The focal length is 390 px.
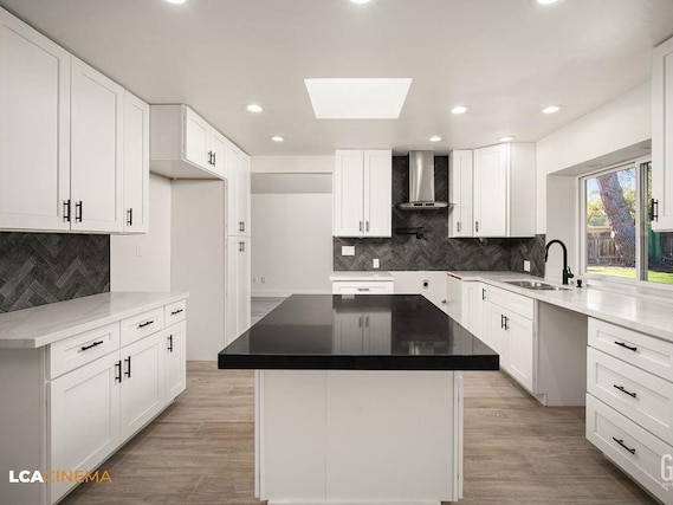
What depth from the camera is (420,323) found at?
5.65 feet

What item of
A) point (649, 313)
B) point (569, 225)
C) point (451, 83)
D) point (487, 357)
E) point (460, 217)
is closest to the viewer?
point (487, 357)

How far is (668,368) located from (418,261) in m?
3.41

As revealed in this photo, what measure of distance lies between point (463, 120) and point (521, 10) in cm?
166

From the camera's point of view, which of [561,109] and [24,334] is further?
[561,109]

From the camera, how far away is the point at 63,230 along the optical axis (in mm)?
2272

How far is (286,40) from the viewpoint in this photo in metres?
2.14

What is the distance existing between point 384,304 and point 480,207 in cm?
266

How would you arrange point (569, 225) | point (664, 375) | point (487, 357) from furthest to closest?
point (569, 225) > point (664, 375) > point (487, 357)

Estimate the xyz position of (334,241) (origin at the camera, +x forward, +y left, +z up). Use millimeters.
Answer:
(5110, 25, 140)

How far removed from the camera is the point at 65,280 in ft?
8.92

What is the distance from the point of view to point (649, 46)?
2.11 m

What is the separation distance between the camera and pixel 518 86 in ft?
8.79

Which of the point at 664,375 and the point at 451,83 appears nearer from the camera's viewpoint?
the point at 664,375

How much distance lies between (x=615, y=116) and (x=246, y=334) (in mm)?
3043

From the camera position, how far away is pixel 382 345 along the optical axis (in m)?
1.34

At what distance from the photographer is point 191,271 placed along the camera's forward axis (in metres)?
4.24

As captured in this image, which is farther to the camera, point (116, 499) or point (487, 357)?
point (116, 499)

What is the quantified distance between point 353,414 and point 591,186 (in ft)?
11.5

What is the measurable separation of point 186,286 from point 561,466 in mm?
3664

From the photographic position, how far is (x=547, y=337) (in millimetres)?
3039

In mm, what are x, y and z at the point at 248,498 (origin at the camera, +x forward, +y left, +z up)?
(1969, 436, -1232)

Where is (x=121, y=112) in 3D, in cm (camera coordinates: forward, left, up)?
(281, 152, 99)
